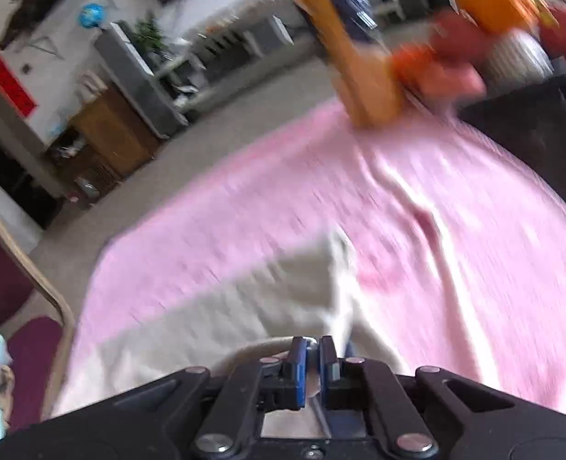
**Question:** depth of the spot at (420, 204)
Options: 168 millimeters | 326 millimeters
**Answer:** 326 millimeters

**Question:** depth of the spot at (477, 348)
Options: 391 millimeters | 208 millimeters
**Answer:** 208 millimeters

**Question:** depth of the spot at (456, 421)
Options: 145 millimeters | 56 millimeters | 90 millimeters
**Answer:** 56 millimeters

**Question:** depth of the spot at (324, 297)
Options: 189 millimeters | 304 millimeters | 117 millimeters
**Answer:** 304 millimeters

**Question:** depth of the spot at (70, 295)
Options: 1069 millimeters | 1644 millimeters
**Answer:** 1644 millimeters

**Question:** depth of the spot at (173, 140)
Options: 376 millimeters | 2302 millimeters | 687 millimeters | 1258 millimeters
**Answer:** 2302 millimeters

